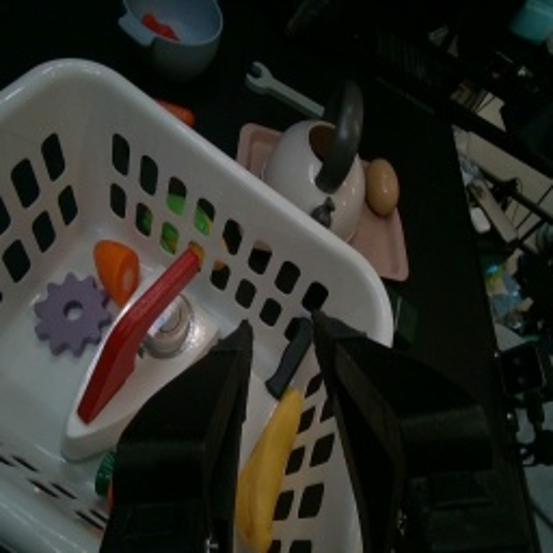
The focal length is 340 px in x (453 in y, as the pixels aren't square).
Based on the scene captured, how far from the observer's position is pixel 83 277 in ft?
0.879

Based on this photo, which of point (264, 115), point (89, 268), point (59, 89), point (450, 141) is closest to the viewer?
point (59, 89)

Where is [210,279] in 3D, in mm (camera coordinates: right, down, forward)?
(-57, 0, 289)

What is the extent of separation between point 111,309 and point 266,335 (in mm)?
125

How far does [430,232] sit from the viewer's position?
478mm

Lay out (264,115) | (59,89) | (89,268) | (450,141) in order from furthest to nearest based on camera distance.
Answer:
1. (450,141)
2. (264,115)
3. (89,268)
4. (59,89)

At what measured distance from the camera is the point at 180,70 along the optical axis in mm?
384

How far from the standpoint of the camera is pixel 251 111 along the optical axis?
0.429 metres

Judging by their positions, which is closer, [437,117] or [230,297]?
[230,297]

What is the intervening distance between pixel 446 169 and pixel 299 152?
0.355 m

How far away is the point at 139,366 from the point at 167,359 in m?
0.019

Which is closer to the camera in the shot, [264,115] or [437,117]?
[264,115]

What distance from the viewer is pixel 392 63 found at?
24.67 inches

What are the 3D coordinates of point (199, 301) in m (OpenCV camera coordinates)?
(-0.067, 0.014, 0.293)

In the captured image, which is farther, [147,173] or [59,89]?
[147,173]

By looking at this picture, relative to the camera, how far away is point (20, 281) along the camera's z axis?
0.775 feet

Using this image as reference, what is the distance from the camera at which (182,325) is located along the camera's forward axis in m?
0.248

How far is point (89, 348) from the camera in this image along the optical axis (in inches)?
9.81

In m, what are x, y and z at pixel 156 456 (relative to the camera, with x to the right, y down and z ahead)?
(-0.025, 0.028, 0.070)

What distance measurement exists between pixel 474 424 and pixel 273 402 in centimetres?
20.6

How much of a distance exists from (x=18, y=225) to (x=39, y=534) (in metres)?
0.164

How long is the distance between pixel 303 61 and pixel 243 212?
356mm

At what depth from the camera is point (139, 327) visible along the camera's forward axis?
0.203m
